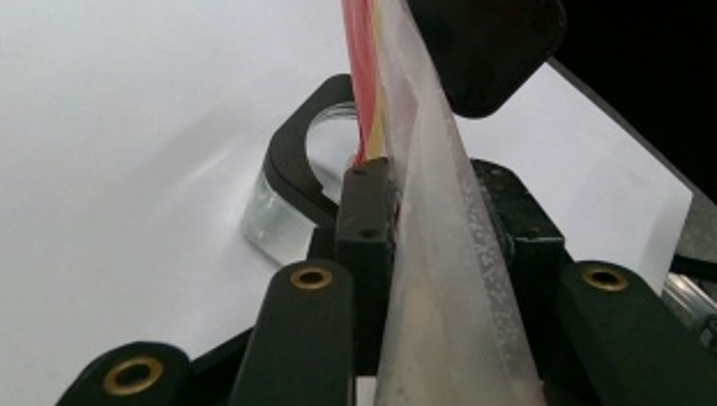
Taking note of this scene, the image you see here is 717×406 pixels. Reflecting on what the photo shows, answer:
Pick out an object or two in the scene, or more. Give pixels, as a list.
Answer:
- translucent plastic pouch (439,264)

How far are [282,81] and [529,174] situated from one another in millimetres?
193

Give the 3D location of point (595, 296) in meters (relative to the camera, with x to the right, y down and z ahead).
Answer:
(0.034, 0.013, 0.070)

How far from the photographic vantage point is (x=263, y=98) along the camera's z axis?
1.051 ft

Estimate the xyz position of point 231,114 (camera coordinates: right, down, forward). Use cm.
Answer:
(-7.7, -5.4, 30.7)

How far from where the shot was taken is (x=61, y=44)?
0.942 feet

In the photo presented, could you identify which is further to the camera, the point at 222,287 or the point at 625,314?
the point at 222,287

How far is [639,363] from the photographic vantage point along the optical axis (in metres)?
0.058

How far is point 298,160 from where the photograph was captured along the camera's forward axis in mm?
214

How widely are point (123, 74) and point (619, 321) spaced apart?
299mm

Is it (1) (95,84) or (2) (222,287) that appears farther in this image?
(1) (95,84)

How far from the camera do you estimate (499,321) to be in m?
0.072

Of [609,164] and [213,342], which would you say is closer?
[213,342]

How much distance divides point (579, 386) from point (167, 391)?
0.183 feet

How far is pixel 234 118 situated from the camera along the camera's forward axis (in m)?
0.306

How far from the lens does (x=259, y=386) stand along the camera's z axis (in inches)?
2.24

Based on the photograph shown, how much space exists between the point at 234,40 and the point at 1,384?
22.7 centimetres

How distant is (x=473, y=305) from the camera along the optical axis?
0.074 m
